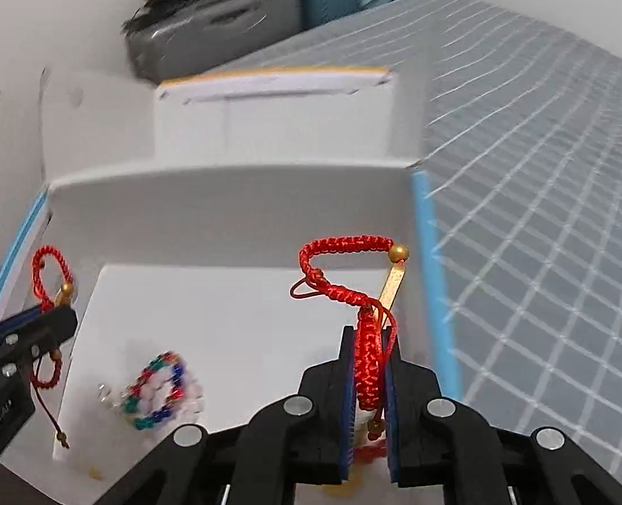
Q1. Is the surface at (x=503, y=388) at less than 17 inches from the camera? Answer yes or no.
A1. Yes

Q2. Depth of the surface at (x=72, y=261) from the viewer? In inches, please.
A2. 11.9

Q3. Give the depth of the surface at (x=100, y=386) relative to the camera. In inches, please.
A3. 10.5

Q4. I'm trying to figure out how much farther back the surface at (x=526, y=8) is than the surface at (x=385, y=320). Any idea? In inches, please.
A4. 24.5

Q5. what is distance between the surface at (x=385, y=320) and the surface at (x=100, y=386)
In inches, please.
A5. 11.4

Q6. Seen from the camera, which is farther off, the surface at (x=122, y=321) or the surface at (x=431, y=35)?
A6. surface at (x=431, y=35)

